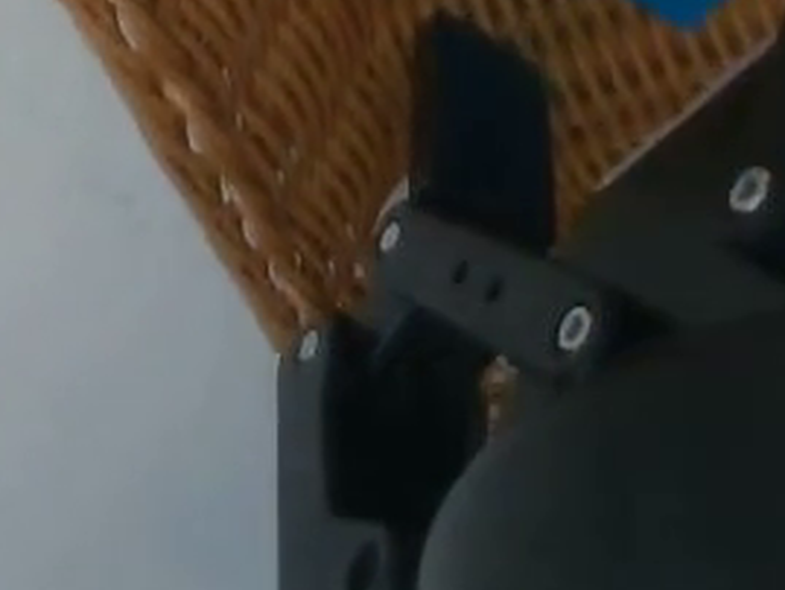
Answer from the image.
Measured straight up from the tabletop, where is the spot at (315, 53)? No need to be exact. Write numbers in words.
twenty-nine millimetres

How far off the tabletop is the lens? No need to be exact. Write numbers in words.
three hundred seven millimetres

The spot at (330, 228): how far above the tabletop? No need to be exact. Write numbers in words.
forty-seven millimetres

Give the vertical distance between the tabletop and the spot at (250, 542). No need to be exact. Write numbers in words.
zero millimetres

